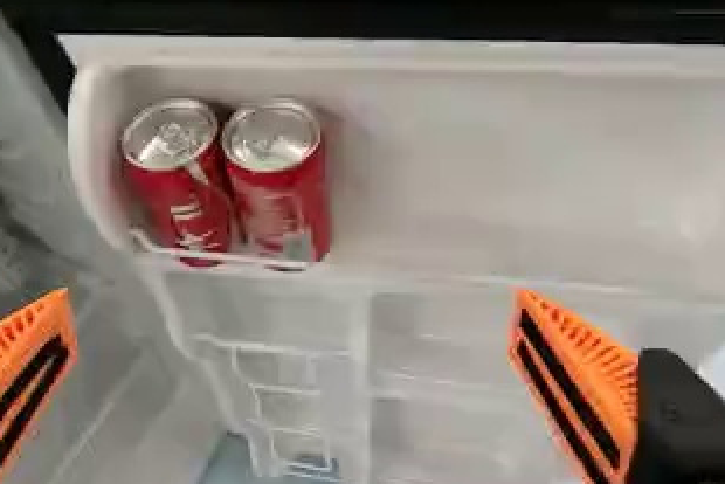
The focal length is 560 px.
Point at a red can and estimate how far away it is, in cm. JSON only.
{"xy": [174, 157], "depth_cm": 29.9}
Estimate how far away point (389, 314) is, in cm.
40.7
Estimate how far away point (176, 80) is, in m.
0.319
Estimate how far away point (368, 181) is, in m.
0.346
